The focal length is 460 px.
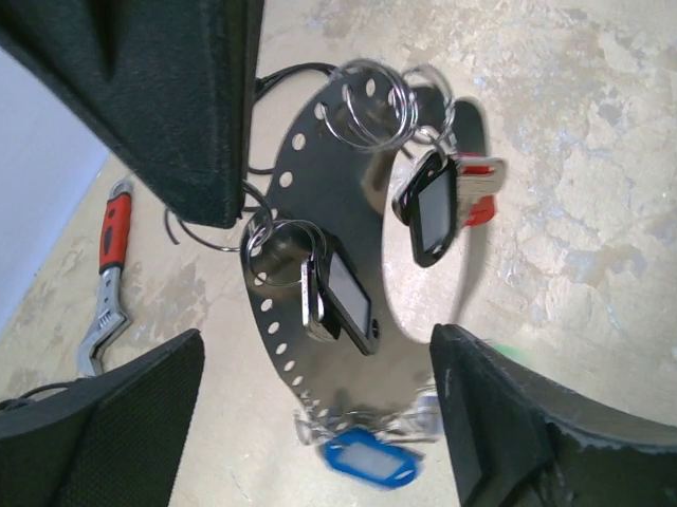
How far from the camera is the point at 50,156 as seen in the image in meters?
0.622

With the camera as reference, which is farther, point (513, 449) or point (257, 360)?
point (257, 360)

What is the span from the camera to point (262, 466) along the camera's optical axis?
1.123 feet

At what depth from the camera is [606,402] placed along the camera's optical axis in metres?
0.262

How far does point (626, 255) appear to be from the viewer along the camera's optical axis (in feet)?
0.953

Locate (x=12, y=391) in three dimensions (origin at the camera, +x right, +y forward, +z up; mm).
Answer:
(-371, 518, -157)

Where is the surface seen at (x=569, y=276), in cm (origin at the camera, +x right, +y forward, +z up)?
(15.6, 30.1, -1.5)

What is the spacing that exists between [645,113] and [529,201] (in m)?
0.104

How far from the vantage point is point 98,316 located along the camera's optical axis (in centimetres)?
48.7

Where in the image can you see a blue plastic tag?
(372, 458)

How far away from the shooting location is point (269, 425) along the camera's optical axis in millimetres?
354

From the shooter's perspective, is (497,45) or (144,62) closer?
(144,62)

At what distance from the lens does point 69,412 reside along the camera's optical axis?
0.078 metres

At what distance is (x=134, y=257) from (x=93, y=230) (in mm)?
107

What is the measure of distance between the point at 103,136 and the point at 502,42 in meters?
0.415

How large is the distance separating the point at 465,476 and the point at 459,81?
37.3cm

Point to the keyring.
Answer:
[347,292]

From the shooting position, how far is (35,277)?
0.597 m

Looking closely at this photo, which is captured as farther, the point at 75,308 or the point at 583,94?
the point at 75,308
